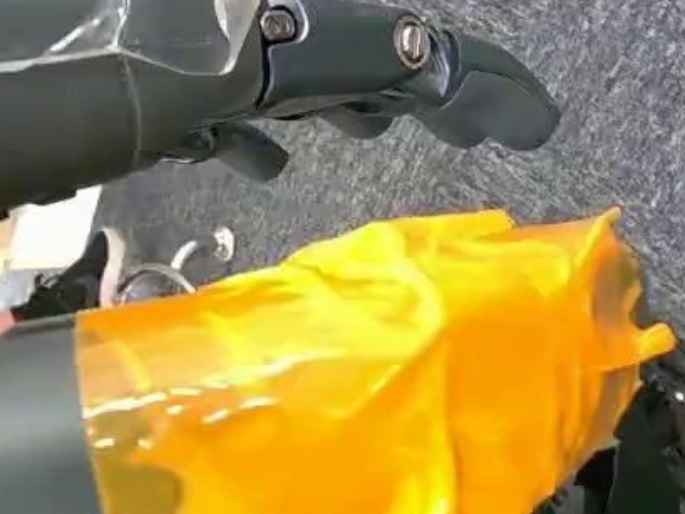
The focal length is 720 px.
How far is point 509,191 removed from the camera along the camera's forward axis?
0.384m

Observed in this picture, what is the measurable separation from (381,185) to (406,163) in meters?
0.022

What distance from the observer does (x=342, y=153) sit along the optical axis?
1.483 ft

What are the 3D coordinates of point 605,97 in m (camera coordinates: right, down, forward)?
(0.127, -0.076, 0.348)

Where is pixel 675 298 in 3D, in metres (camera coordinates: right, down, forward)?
(0.159, 0.020, 0.335)

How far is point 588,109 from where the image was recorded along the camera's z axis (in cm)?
35.4

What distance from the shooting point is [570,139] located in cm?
36.1

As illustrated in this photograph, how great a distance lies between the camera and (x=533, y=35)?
0.366 m

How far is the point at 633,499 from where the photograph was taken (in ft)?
0.786

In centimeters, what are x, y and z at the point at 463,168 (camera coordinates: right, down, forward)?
(6.7, -4.9, 40.1)

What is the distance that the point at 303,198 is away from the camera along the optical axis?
1.561 ft

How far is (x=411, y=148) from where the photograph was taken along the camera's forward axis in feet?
1.382

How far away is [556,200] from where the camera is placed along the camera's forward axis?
0.368 metres
